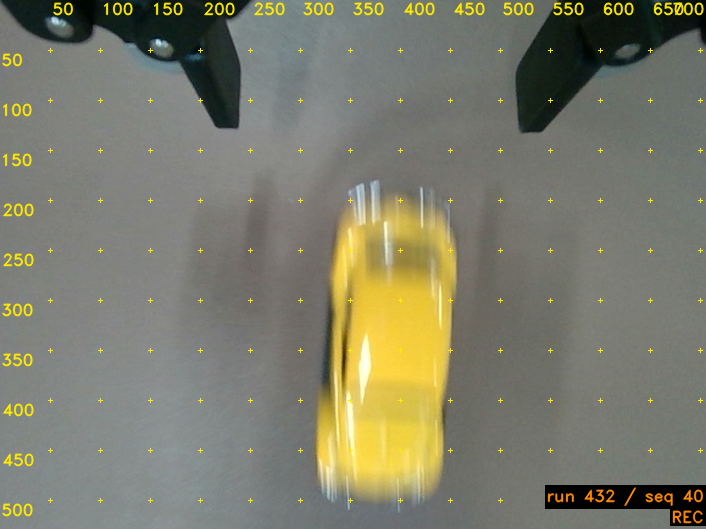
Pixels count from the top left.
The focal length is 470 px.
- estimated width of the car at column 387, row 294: 38 millimeters
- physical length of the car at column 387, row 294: 123 millimeters
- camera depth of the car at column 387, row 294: 143 millimeters
